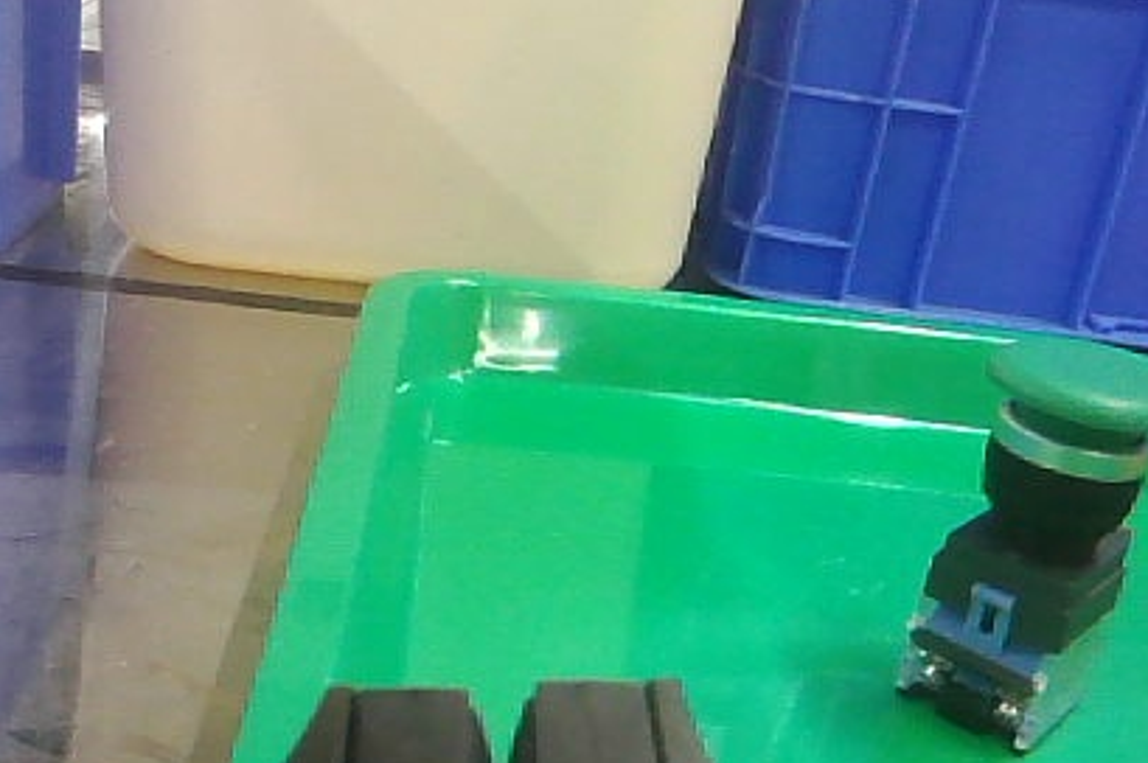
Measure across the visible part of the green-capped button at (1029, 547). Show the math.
Physical span ≈ 8.0 cm
Endpoints: (962, 722), (1107, 348)
Apparent span = √((1107 − 962)² + (722 − 348)²) = 401 px
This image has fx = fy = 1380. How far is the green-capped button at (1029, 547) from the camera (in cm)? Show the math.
Depth = focal length × physical span ÷ apparent span = 1380 × 8.0 ÷ 401 = 27.5 cm
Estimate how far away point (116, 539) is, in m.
0.315
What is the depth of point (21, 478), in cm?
33.6
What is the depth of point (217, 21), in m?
0.466
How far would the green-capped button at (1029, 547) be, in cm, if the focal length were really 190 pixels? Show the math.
Depth = focal length × physical span ÷ apparent span = 190 × 8.0 ÷ 401 = 3.8 cm
